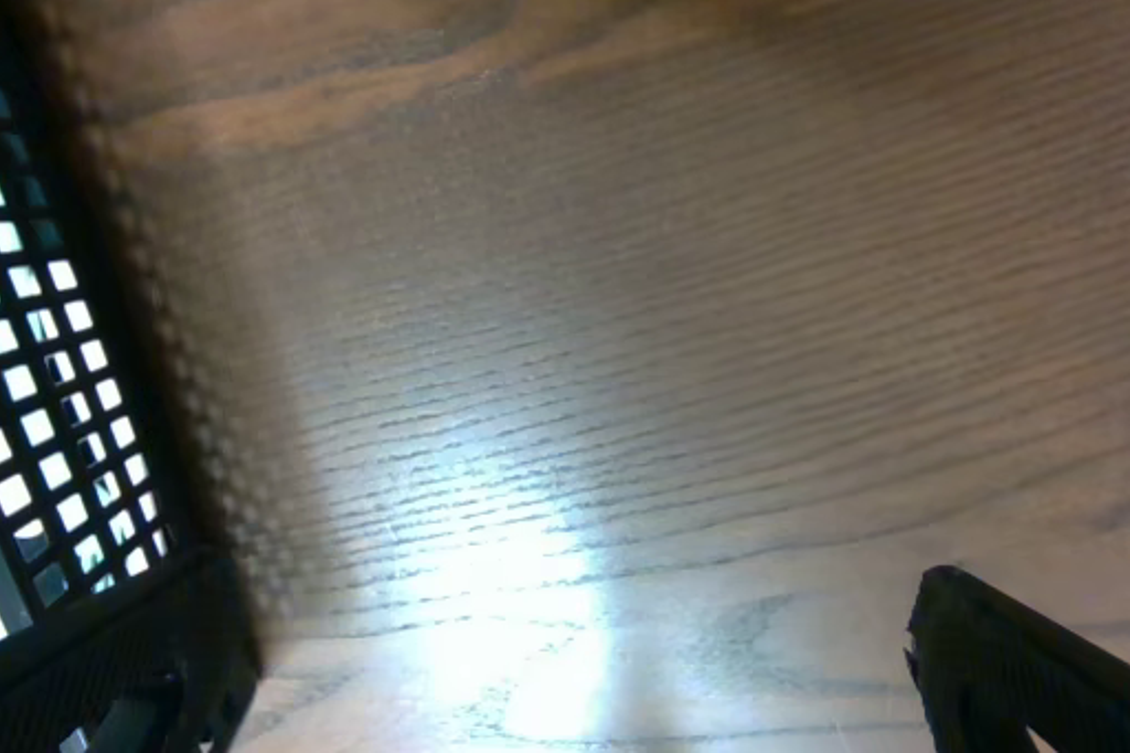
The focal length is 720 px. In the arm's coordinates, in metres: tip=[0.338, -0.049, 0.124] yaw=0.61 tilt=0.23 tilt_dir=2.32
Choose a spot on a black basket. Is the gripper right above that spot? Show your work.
Black basket: at (49, 473)
Going straight down, the gripper lands at: (585, 375)
Gap right in the image: about -0.138 m
Gap up in the image: about -0.016 m
Image right, in the arm's axes = (cos(yaw), sin(yaw)) = (cos(0.61), sin(0.61)) = (0.820, 0.573)
Image up, in the arm's axes = (-sin(yaw), cos(yaw)) = (-0.573, 0.820)
Move = gap right * image right + gap up * image up = -0.138 * (0.820, 0.573) + (-0.016) * (-0.573, 0.820) = (-0.104, -0.092) m
New position = tip + move = (0.338, -0.049) + (-0.104, -0.092) = (0.234, -0.141) m
Length of the move = sqrt((-0.104)^2 + (-0.092)^2) = 0.139 m
Lined up (within 0.02 m)? 0.139 >= 0.02, so no
